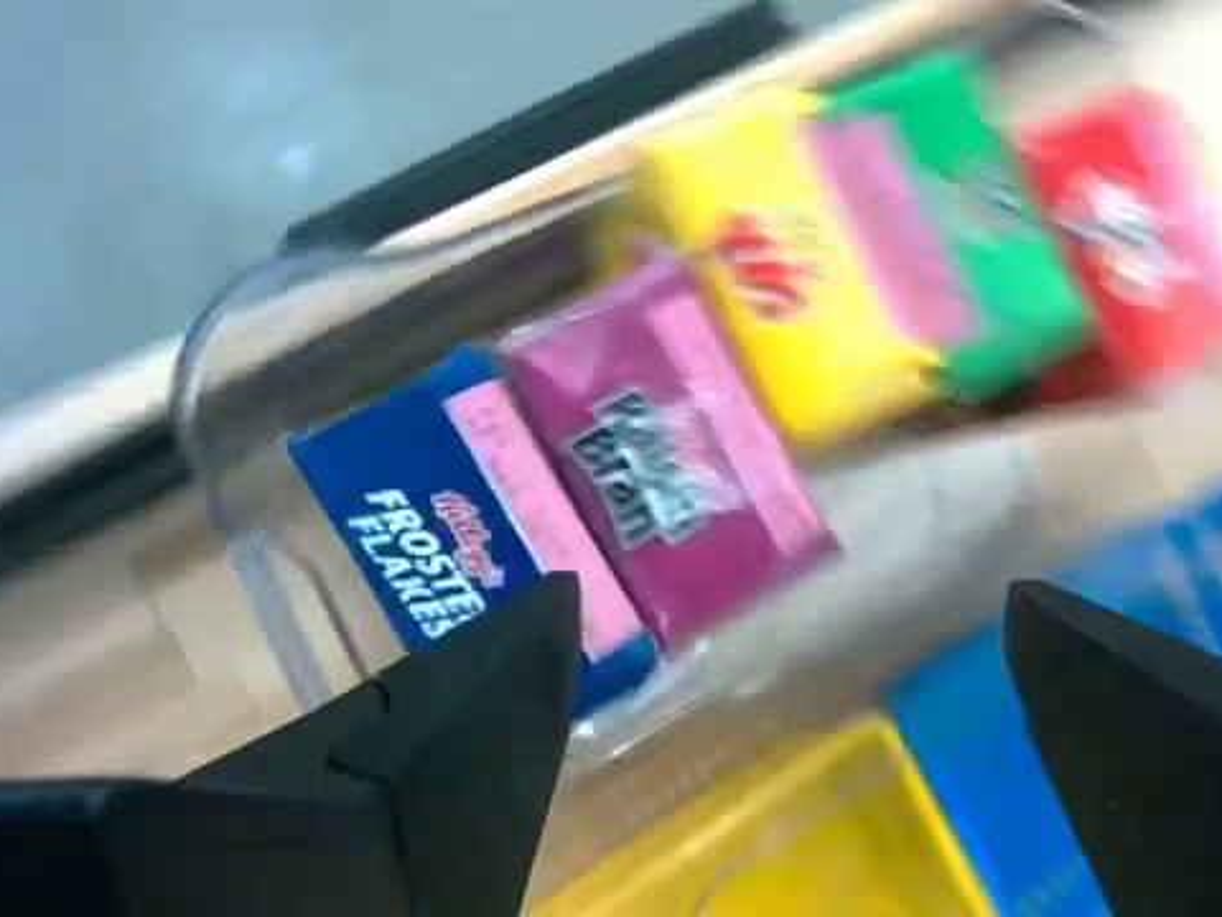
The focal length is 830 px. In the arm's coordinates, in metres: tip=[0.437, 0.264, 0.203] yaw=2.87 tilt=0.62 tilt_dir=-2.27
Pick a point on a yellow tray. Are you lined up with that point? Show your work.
Yellow tray: at (813, 839)
Where the gripper would land if lowered straight down: (710, 619)
Error right in the picture ≈ 0.072 m
Error up in the picture ≈ -0.070 m
Picture right, in the arm's axes = (cos(yaw), sin(yaw)) = (cos(2.87), sin(2.87)) = (-0.963, 0.268)
Picture up, in the arm's axes = (-sin(yaw), cos(yaw)) = (-0.268, -0.963)
Move = error right × picture right + error up × picture up = 0.072 × (-0.963, 0.268) + (-0.070) × (-0.268, -0.963) = (-0.051, 0.087) m
Target = tip + move = (0.437, 0.264) + (-0.051, 0.087) = (0.386, 0.351) m
Length of the move = √((-0.051)² + 0.087²) = 0.101 m
Lined up (within 0.02 m)? 0.101 ≥ 0.02, so no
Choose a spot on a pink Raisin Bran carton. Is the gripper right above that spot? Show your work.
Pink Raisin Bran carton: at (650, 424)
Where the gripper would land if lowered straight down: (710, 619)
Error right in the picture ≈ -0.011 m
Error up in the picture ≈ 0.036 m
Picture right, in the arm's axes = (cos(yaw), sin(yaw)) = (cos(2.87), sin(2.87)) = (-0.963, 0.268)
Picture up, in the arm's axes = (-sin(yaw), cos(yaw)) = (-0.268, -0.963)
Move = error right × picture right + error up × picture up = -0.011 × (-0.963, 0.268) + 0.036 × (-0.268, -0.963) = (0.001, -0.038) m
Target = tip + move = (0.437, 0.264) + (0.001, -0.038) = (0.438, 0.226) m
Length of the move = √(0.001² + (-0.038)²) = 0.038 m
Lined up (within 0.02 m)? 0.038 ≥ 0.02, so no
